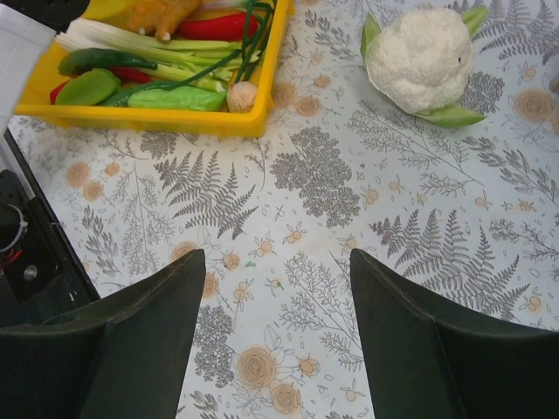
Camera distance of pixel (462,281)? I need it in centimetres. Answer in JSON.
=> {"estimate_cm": 33.7}
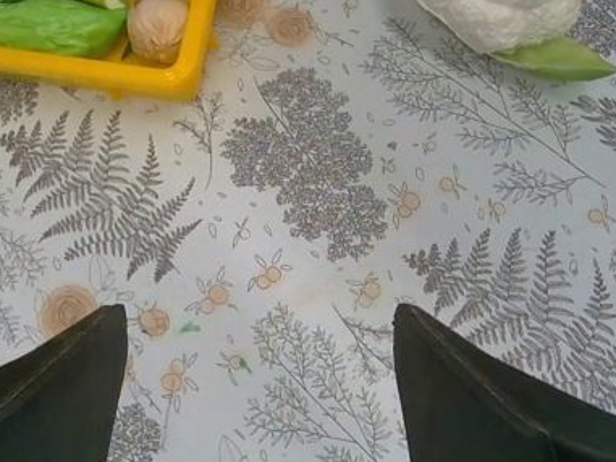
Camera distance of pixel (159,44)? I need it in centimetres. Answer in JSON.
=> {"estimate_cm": 38.4}
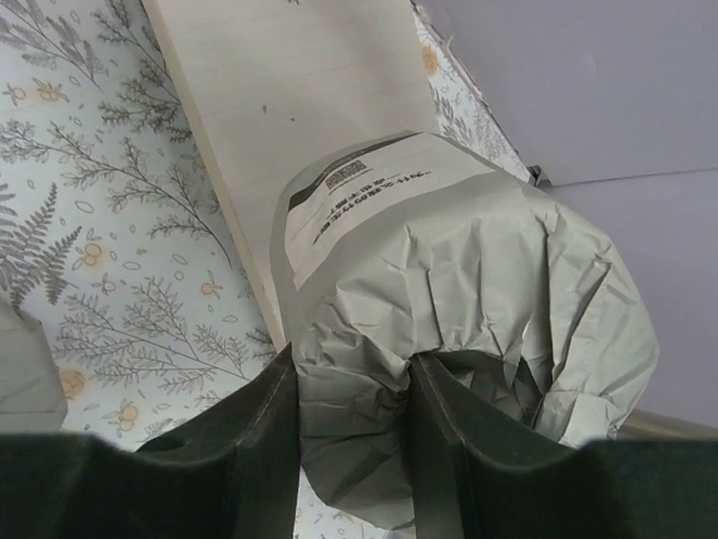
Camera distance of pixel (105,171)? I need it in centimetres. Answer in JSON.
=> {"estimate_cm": 30.8}
